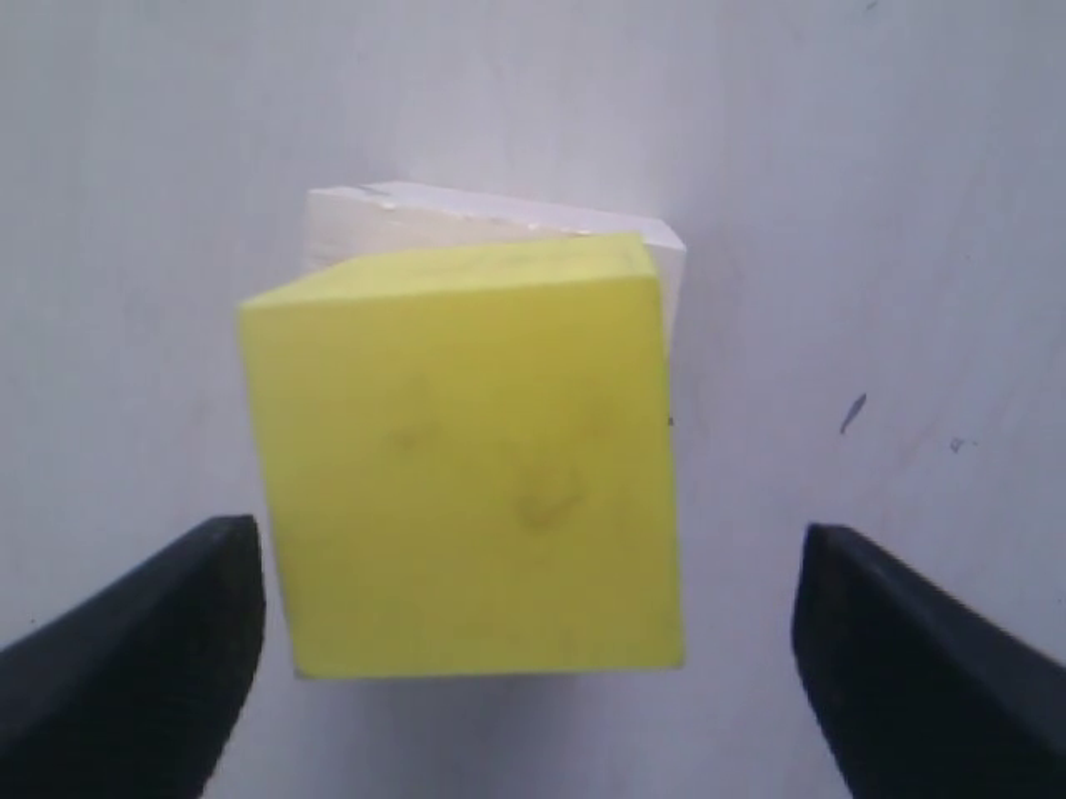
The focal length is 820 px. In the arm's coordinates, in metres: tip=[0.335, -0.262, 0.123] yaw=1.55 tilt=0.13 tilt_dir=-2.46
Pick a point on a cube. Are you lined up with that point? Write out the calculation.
Cube: pixel (460, 403)
Spot straight below the gripper: (541, 581)
Gap right in the image ≈ -0.012 m
Gap up in the image ≈ 0.027 m
Image right, in the arm's axes = (cos(yaw), sin(yaw)) = (cos(1.55), sin(1.55)) = (0.021, 1.000)
Image up, in the arm's axes = (-sin(yaw), cos(yaw)) = (-1.000, 0.021)
Move = gap right × image right + gap up × image up = -0.012 × (0.021, 1.000) + 0.027 × (-1.000, 0.021) = (-0.027, -0.011) m
Goal = tip + move = (0.335, -0.262) + (-0.027, -0.011) = (0.308, -0.273) m
Length of the move = √((-0.027)² + (-0.011)²) = 0.029 m
Lined up (within 0.02 m)? 0.029 ≥ 0.02, so no
